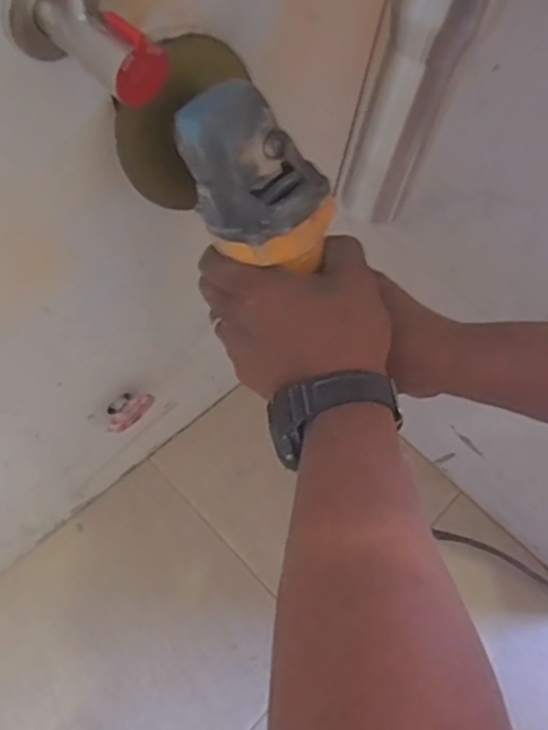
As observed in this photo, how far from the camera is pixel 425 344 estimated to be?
1.293 feet

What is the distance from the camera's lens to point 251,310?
36.3cm

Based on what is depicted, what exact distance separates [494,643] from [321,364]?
513mm

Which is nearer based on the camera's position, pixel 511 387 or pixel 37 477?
pixel 511 387

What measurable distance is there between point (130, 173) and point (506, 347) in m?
0.244

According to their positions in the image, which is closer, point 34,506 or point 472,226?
point 472,226

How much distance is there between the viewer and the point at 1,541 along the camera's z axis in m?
0.623

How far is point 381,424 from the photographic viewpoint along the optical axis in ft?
1.048

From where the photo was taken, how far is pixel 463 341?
1.267 feet

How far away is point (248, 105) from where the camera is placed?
1.108 ft

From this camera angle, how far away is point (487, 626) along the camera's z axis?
27.90 inches

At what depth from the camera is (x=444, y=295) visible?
61.5cm

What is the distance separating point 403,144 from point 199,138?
124 millimetres

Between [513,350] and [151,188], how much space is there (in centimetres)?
23.6

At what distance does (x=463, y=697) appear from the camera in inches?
9.17

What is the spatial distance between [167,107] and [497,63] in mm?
253

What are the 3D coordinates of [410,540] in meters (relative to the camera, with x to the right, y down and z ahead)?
(0.059, 0.075, 0.275)

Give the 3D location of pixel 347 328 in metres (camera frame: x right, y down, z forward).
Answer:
(0.040, -0.020, 0.344)

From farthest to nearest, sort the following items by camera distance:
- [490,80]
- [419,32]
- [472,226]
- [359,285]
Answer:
[472,226], [490,80], [359,285], [419,32]

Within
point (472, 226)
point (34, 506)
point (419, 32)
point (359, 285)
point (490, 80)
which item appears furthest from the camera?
point (34, 506)

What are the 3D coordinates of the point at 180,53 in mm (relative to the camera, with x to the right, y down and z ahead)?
(-54, -180, 356)

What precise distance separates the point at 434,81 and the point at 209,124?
138 mm

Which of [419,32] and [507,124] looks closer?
[419,32]
